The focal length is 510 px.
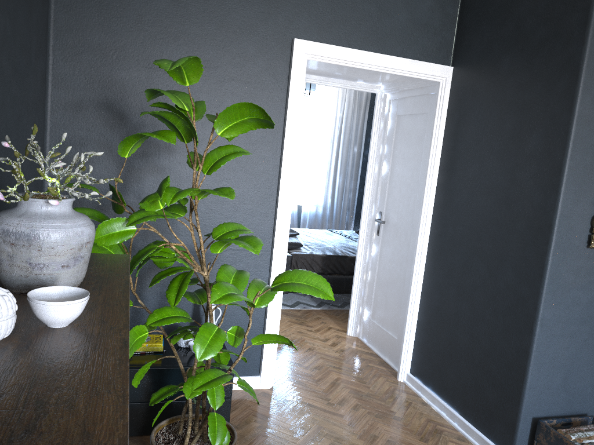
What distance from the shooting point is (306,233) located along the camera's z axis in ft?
21.1

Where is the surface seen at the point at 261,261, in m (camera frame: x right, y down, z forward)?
(-0.23, 0.20, 3.35)

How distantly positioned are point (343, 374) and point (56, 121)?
2.57m

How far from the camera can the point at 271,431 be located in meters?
2.94

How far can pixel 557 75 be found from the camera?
2632 mm

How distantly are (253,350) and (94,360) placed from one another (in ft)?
8.47

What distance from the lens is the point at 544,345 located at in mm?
2705

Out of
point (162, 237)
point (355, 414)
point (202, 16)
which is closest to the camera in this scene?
point (162, 237)

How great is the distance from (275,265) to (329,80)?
5.75 feet

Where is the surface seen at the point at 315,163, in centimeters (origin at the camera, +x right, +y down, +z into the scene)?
(29, -106, 810)

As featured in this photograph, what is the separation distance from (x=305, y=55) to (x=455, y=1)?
114 centimetres

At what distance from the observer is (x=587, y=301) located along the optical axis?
9.00 ft

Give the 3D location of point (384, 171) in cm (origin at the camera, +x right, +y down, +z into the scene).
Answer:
(75, -50, 440)

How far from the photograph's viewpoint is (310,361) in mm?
4019

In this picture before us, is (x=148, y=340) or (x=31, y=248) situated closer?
(x=31, y=248)

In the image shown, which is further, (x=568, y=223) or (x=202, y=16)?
(x=202, y=16)

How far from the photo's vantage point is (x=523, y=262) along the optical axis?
278 cm

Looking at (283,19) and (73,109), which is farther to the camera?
(283,19)

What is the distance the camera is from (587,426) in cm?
266

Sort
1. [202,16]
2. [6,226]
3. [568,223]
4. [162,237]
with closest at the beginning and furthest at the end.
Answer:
1. [6,226]
2. [162,237]
3. [568,223]
4. [202,16]

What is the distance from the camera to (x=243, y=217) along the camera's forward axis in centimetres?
326

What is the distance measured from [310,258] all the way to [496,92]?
9.32 feet

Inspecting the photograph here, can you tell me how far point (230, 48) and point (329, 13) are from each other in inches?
26.7
